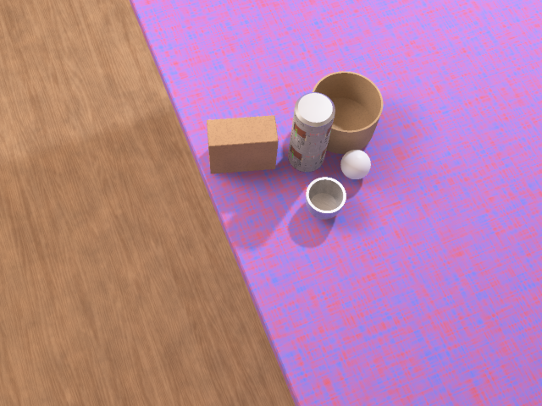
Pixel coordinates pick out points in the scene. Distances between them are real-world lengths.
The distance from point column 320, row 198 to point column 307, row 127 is 13.1 cm.
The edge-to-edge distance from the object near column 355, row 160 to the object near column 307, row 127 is 2.5 cm.
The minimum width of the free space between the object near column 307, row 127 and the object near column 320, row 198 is 2.8 cm.
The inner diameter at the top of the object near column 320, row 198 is 4.8 cm.
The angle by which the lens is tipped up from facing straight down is 25 degrees.
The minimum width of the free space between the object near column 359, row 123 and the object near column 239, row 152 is 5.9 cm.
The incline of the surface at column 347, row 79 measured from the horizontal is 89 degrees.
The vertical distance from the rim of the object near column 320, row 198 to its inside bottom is 3.3 cm.
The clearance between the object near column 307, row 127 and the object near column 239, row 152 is 2.0 cm.
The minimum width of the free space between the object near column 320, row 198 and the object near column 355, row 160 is 2.6 cm.
